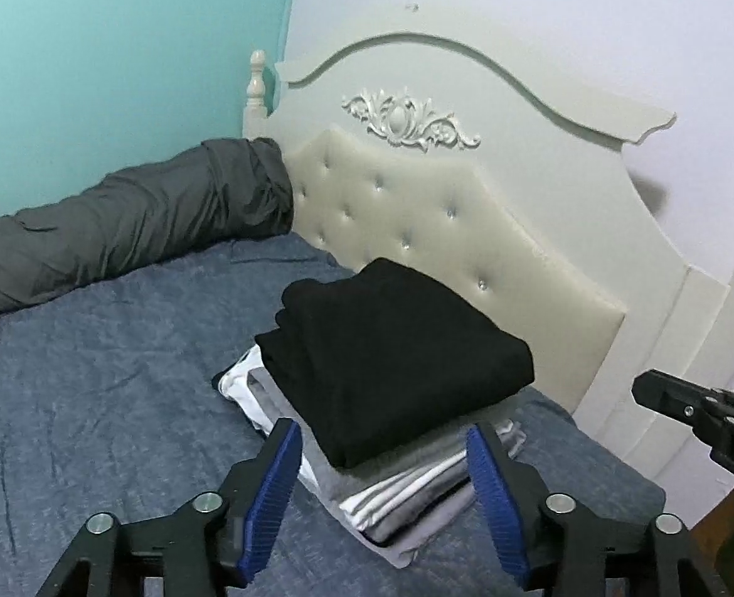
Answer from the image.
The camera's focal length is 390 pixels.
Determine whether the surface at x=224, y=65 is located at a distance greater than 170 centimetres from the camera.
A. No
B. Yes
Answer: A
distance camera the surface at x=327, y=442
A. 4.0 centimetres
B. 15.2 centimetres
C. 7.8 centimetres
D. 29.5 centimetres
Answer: D
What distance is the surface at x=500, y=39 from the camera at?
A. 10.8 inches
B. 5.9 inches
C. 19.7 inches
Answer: C
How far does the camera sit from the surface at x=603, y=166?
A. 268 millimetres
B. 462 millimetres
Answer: B
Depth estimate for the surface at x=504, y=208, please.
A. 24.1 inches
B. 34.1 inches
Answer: A
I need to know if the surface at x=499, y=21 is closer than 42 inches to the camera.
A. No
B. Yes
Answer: B
